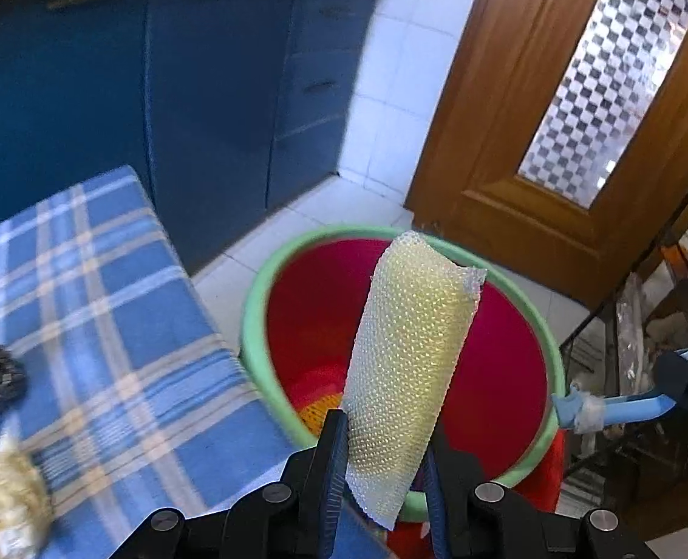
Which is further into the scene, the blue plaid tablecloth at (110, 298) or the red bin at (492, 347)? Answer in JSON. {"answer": "red bin"}
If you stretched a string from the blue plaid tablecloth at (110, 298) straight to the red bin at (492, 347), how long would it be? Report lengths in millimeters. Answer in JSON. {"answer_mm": 331}
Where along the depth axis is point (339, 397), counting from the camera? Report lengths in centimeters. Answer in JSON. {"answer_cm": 46.1}
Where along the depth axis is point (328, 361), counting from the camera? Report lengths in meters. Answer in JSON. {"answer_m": 0.456}
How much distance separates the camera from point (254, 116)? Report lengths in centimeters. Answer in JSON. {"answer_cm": 83.5}
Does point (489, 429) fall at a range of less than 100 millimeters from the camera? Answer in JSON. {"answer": false}
